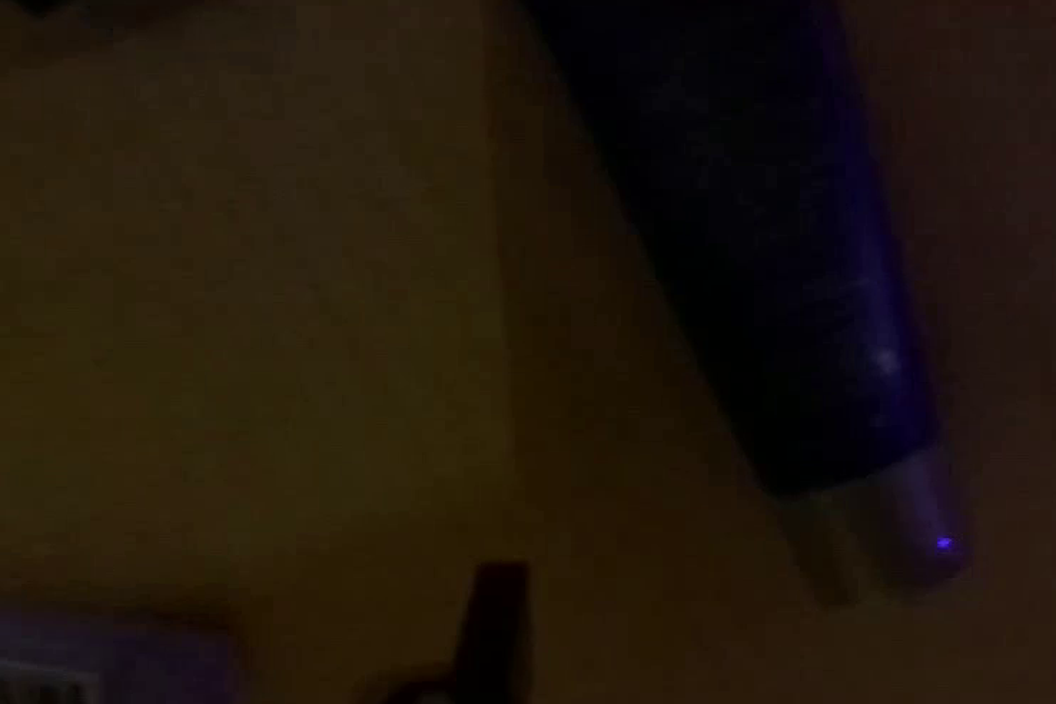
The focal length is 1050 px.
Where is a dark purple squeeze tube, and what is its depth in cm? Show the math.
Location: (703, 63)
Endpoints: (675, 307), (885, 206)
Size in the image = sqrt((885 - 675)**2 + (307 - 206)**2) = 233 px
True size ~ 3.6 cm
Depth = focal length * true size / size in the image = 1050 * 3.6 / 233 = 16.2 cm
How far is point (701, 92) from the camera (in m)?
0.15
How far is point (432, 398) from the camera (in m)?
0.19
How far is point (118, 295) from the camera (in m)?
0.18
